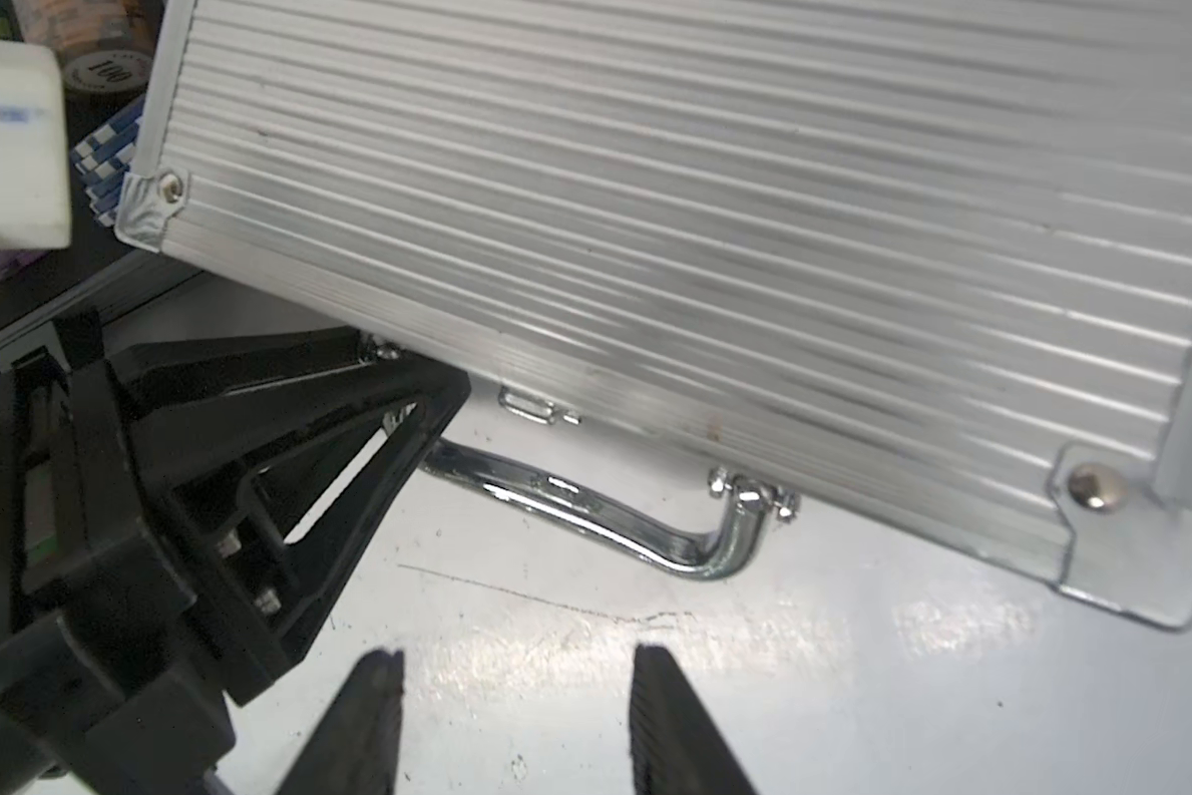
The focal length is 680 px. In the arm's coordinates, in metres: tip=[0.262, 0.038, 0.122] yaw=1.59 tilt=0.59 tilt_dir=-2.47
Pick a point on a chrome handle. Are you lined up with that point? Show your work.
Chrome handle: at (702, 557)
Where the gripper would land: (665, 486)
Offset right in the image ≈ 0.011 m
Offset up in the image ≈ -0.018 m
Image right, in the arm's axes = (cos(yaw), sin(yaw)) = (cos(1.59), sin(1.59)) = (-0.019, 1.000)
Image up, in the arm's axes = (-sin(yaw), cos(yaw)) = (-1.000, -0.019)
Move = offset right · image right + offset up · image up = 0.011 · (-0.019, 1.000) + (-0.018) · (-1.000, -0.019) = (0.018, 0.011) m
New position = tip + move = (0.262, 0.038) + (0.018, 0.011) = (0.280, 0.049) m
Length of the move = √(0.018² + 0.011²) = 0.021 m
Lined up (within 0.02 m)? 0.021 ≥ 0.02, so no
